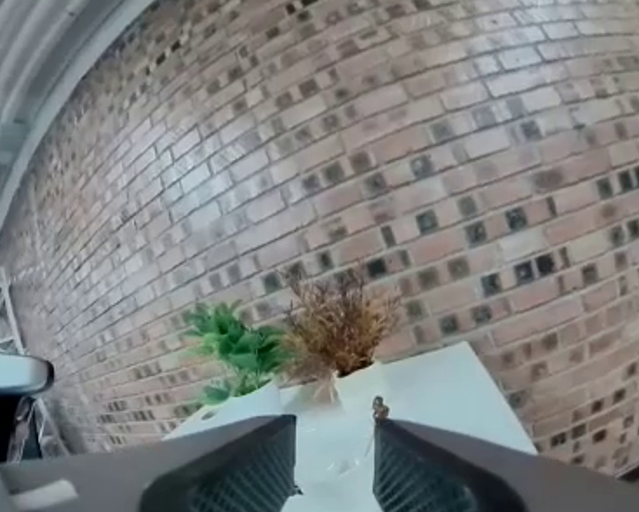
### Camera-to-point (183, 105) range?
75.5 centimeters.

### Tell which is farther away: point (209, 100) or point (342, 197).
Point (209, 100).

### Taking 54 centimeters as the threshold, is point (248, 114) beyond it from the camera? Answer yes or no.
Yes.

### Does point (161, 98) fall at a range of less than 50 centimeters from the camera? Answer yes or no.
No.

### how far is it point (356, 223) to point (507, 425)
48.8 centimeters.

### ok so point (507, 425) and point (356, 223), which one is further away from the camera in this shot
Point (356, 223).

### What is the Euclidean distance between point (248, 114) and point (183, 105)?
26.3 centimeters.

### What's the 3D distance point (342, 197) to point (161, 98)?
74.3 centimeters.

